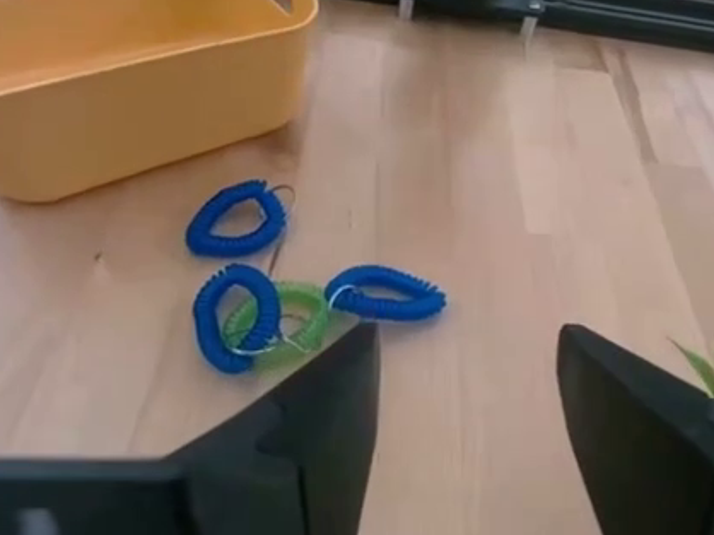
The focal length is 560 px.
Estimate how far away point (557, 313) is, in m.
0.30
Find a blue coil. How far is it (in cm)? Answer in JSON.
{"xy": [214, 245], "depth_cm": 29.0}
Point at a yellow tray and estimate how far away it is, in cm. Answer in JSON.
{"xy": [89, 79], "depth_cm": 25.2}
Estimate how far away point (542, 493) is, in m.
0.24
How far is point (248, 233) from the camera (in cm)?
30.5
